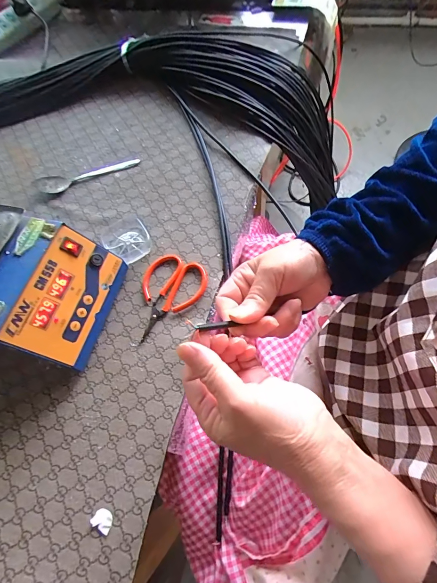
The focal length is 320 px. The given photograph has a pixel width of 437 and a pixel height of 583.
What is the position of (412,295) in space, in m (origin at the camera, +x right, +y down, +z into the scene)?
(0.142, 0.003, 0.234)

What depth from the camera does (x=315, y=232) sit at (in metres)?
0.28

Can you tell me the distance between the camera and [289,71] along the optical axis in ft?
1.80

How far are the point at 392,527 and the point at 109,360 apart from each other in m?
0.30

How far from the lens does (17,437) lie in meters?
0.34

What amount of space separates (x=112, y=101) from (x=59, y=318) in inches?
15.35

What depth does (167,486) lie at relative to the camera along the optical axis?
0.37 meters

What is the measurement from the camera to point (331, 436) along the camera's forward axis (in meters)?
0.21

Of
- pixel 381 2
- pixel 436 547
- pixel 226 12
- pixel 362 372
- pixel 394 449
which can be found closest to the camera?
pixel 436 547

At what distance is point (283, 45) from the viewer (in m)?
0.57

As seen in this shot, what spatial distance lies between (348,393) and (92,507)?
26.6 centimetres

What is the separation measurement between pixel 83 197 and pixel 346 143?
1.18 meters

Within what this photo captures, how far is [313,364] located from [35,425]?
0.31 metres

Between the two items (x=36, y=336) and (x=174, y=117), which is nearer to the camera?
(x=36, y=336)

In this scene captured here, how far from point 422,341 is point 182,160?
1.355 feet

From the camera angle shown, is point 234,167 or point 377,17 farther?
point 377,17

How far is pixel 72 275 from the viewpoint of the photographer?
0.35m

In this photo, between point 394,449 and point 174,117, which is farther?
point 174,117

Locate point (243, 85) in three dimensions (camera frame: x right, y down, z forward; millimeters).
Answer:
(39, -320, 495)

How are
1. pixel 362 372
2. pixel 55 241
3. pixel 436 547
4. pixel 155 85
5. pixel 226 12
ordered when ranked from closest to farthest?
pixel 436 547 → pixel 362 372 → pixel 55 241 → pixel 155 85 → pixel 226 12

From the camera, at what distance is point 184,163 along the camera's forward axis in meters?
0.49

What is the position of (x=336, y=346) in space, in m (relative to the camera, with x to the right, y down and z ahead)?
(0.119, 0.056, 0.323)

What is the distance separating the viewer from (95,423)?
0.34 m
